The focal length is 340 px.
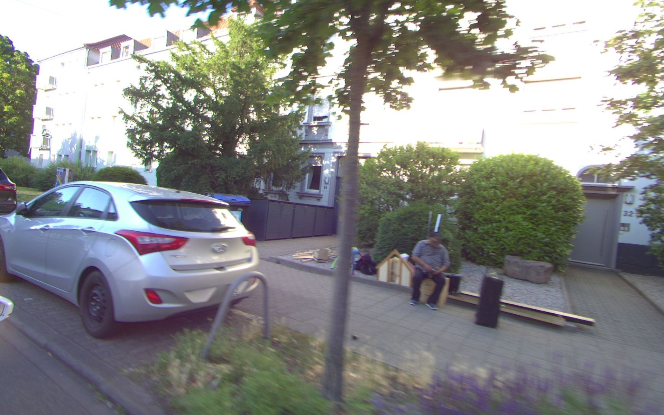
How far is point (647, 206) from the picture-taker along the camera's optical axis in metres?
9.02

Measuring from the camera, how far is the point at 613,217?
36.4ft

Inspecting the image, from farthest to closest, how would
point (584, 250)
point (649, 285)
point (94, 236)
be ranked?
1. point (584, 250)
2. point (649, 285)
3. point (94, 236)

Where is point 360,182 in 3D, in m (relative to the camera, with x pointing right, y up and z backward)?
(0.19, 0.24, -2.50)

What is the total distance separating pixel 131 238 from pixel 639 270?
1346 cm

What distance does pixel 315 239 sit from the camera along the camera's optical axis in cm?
1370

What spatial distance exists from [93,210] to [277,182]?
394 inches

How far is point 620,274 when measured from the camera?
10289 millimetres

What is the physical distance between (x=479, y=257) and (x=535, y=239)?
1496 mm

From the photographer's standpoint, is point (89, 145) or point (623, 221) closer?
point (623, 221)

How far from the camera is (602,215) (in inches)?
444

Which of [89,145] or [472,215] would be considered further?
[89,145]

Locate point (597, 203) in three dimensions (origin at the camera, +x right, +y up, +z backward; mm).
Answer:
(8794, 432, -11357)

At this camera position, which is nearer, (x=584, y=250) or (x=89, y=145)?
(x=584, y=250)

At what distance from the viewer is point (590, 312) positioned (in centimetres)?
627

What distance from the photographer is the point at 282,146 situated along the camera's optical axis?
1150 centimetres

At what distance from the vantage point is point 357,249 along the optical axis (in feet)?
7.86

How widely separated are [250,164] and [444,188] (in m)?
6.23

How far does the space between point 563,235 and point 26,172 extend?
39.4 meters

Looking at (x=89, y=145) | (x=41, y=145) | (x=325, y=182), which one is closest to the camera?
(x=325, y=182)

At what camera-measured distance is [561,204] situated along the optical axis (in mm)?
8978

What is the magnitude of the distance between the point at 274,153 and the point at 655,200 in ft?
35.6

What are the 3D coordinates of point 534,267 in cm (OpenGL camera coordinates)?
(468, -114, -793)
